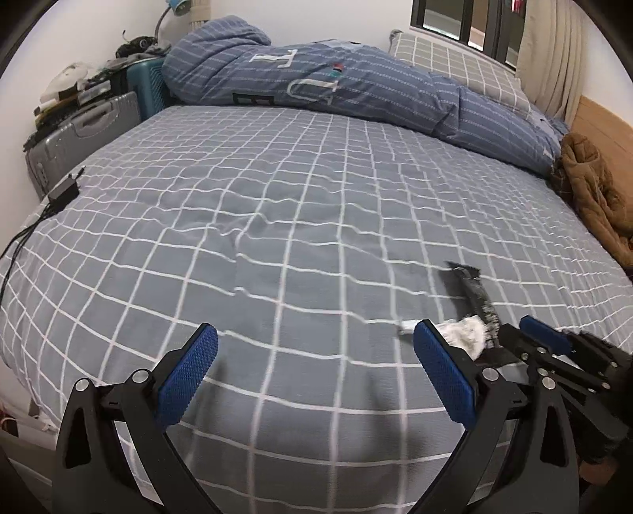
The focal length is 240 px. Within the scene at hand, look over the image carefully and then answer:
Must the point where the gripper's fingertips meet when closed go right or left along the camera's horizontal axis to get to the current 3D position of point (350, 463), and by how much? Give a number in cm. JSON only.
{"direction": "right", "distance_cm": 2.2}

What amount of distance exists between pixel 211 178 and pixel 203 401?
0.28 m

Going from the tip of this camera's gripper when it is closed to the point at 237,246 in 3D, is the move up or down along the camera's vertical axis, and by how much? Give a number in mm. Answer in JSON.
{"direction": "up", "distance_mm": 47}

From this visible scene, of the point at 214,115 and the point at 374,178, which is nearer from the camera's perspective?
the point at 374,178

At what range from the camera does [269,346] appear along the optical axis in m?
0.16

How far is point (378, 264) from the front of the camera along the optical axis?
226 mm

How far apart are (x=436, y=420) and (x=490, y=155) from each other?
2.862 ft

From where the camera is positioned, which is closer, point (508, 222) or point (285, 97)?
point (508, 222)

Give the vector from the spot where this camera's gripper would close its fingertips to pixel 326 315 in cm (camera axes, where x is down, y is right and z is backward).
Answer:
(0.7, 0.9, -4.9)

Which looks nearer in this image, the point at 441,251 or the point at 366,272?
the point at 366,272

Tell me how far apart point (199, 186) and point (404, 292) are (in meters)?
0.28

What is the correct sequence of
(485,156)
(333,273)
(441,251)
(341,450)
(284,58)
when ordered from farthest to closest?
(485,156)
(284,58)
(441,251)
(333,273)
(341,450)

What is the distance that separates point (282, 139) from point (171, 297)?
0.40 m

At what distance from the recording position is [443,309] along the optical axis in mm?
198

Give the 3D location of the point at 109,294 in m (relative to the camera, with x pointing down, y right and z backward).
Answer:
(0.032, -0.186, -0.161)

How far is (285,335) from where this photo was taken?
0.17 m

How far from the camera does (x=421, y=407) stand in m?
0.14

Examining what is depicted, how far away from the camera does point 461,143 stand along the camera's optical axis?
2.055ft

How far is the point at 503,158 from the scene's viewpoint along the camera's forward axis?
62.7 centimetres

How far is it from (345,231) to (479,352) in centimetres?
17.4

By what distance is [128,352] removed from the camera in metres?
0.14

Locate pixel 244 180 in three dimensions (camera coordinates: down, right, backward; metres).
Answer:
(-0.106, -0.094, -0.307)

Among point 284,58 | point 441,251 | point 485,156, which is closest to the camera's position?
point 441,251

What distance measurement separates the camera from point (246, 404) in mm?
129

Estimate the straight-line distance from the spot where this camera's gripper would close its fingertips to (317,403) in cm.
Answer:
5.6

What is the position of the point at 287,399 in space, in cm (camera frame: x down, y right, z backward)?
(8.8, -1.7, -13.4)

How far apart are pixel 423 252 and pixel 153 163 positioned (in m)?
0.46
